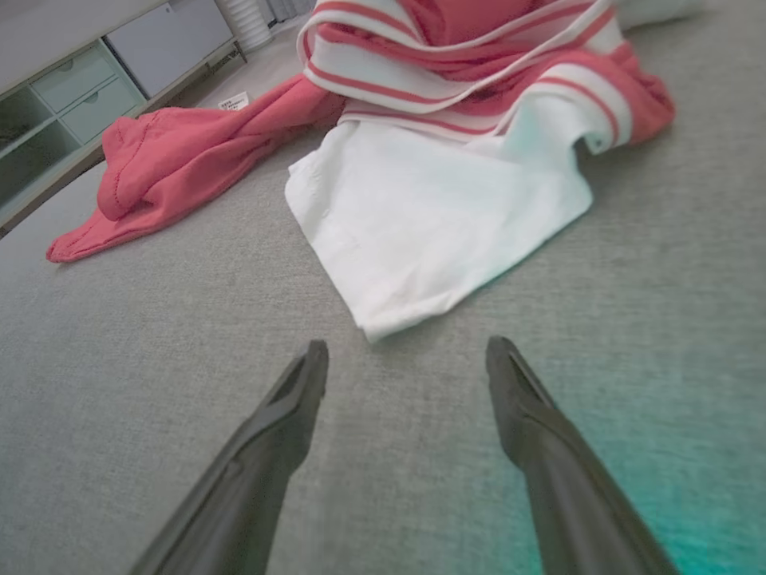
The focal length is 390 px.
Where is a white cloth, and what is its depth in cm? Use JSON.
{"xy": [423, 208], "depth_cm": 15.2}
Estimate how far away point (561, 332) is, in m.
0.110
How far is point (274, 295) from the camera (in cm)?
16.0
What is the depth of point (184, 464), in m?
0.133
